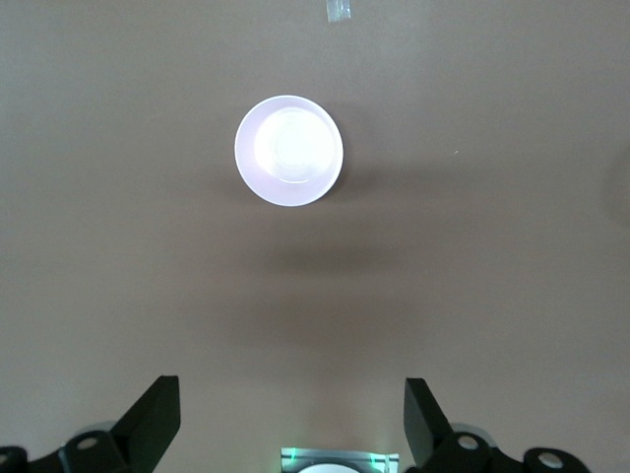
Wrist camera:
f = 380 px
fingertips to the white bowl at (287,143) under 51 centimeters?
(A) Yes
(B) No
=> (A) Yes
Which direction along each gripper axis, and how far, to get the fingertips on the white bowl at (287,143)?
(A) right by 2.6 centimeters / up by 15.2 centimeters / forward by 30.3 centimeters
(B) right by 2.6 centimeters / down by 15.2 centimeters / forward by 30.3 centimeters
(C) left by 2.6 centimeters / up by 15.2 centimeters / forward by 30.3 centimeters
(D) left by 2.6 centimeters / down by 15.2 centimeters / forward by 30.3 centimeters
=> (C) left by 2.6 centimeters / up by 15.2 centimeters / forward by 30.3 centimeters
